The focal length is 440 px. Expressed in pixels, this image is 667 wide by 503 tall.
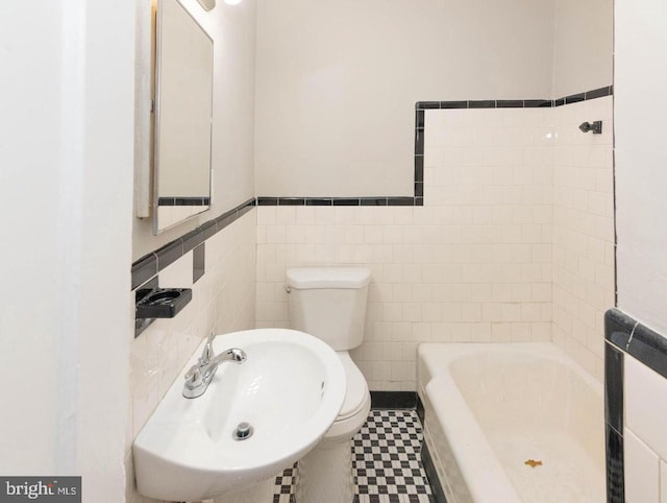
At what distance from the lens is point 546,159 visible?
7.97 feet

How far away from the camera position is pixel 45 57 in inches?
10.1

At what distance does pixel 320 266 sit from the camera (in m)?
2.48

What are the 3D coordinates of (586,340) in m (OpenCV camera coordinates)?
(1.25, 0.44, 2.17)

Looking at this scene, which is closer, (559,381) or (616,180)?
(616,180)

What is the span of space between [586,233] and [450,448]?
1.28 meters

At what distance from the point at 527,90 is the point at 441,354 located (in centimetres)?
153

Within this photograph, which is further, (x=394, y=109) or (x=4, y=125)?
(x=394, y=109)

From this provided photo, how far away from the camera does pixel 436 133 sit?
2436 mm

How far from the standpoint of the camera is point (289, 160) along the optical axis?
8.11ft

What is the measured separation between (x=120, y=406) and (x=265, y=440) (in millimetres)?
635

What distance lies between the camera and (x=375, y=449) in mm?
2195

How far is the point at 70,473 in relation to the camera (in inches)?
10.9

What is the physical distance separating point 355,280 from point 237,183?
0.77 meters

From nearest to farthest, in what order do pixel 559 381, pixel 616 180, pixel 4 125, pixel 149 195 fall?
1. pixel 4 125
2. pixel 616 180
3. pixel 149 195
4. pixel 559 381

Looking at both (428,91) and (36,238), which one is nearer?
(36,238)

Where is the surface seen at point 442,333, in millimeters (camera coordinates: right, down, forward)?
(628, 472, 2523)

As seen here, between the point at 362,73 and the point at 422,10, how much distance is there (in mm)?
474

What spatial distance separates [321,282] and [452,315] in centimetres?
82

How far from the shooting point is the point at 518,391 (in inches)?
91.4

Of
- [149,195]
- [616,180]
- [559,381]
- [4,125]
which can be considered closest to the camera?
[4,125]

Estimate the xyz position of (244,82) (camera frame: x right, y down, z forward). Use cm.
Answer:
(-43, -81, 211)

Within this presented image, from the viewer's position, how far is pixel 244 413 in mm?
1199
